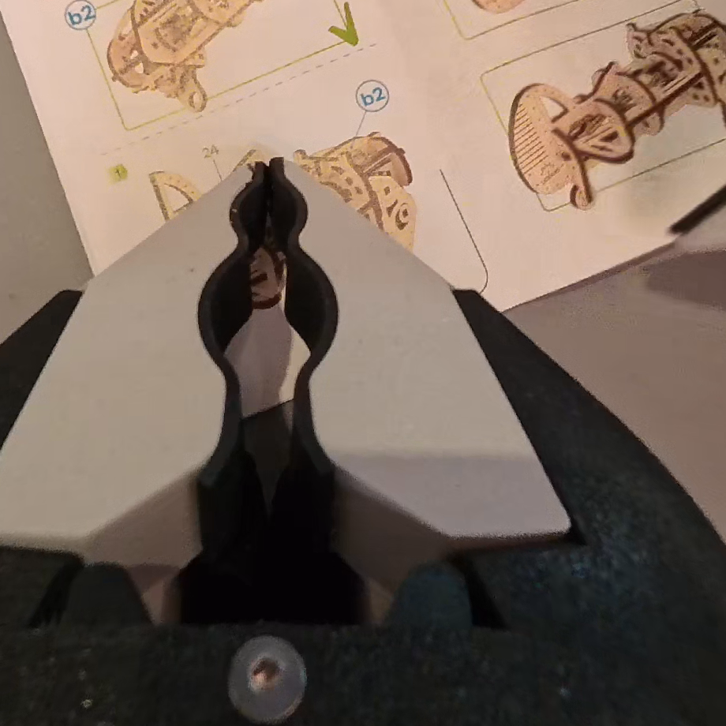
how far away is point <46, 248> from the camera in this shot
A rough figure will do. Somewhere near 141 mm.
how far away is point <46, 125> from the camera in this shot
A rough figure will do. Somewhere near 139 mm.
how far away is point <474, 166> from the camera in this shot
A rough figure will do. Somewhere near 152 mm.
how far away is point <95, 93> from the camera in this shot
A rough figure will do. Somewhere near 140 mm.
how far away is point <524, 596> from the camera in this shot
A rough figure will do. Somewhere near 67 mm.
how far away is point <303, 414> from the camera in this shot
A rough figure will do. Somewhere near 83 mm.
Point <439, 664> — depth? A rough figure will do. 58 mm, roughly.
